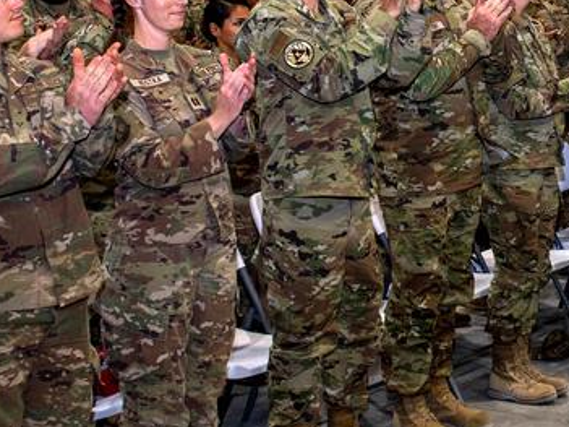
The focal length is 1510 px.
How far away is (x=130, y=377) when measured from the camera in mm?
3852

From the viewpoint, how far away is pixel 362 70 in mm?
4188

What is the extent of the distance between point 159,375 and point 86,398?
0.32m

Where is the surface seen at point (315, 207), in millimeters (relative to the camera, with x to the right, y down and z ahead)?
(87, -18, 4286)

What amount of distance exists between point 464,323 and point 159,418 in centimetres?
278

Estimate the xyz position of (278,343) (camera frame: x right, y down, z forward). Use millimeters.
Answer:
(-19, 380, 4414)

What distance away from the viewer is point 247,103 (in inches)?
165

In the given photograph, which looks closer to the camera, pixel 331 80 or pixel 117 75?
pixel 117 75

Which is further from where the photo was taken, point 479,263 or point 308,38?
point 479,263

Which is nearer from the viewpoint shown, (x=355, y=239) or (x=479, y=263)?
(x=355, y=239)

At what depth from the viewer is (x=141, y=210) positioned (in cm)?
382

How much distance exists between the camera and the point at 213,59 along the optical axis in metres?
4.14

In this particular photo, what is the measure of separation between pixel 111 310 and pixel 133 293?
3.4 inches

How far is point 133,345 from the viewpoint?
383 centimetres

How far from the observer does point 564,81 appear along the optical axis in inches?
217

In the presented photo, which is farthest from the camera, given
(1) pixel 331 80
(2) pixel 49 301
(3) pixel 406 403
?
(3) pixel 406 403

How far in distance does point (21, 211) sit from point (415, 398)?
6.57ft

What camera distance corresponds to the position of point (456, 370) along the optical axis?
5.91 metres

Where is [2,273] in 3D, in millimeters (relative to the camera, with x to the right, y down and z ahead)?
(-622, 132, 3324)

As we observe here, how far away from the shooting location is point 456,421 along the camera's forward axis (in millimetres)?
5106

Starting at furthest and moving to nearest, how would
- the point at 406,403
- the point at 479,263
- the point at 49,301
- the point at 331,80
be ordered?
the point at 479,263, the point at 406,403, the point at 331,80, the point at 49,301

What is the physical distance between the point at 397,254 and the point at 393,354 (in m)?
0.34

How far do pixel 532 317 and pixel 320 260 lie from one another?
1.45 m
